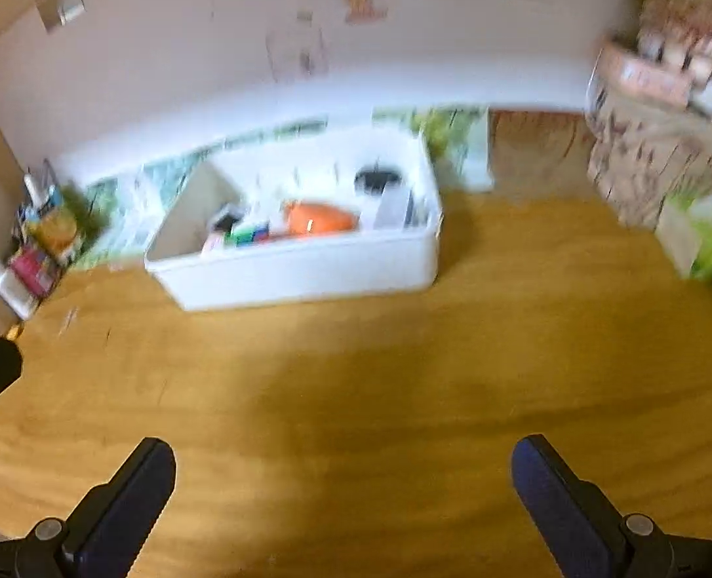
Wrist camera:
distance point column 374, row 399 to point column 398, row 111 (centimetres)	37.1
point column 124, row 280 distance from lens (centimetres)	52.5
depth at point column 398, row 111 (centimetres)	50.1
deeper of point column 33, row 404 and point column 232, row 190	point column 232, row 190
